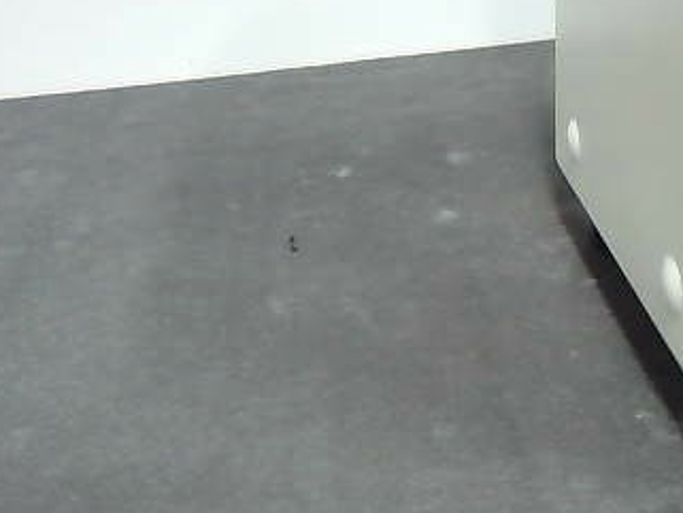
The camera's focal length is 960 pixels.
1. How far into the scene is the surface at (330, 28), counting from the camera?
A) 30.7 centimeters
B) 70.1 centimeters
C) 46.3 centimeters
B
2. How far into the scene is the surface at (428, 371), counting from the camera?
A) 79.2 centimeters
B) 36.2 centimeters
B
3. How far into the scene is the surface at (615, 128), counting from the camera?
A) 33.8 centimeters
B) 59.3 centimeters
A
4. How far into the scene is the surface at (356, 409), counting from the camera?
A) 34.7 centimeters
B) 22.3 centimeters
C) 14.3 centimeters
A
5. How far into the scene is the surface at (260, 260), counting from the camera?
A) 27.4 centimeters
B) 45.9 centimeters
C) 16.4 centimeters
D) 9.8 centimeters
B
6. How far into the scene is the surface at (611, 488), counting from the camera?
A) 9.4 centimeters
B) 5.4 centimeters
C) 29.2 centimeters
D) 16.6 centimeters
C
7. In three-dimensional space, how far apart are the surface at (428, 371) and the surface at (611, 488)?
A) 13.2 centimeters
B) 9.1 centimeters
B
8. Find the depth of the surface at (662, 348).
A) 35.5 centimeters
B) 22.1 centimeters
A
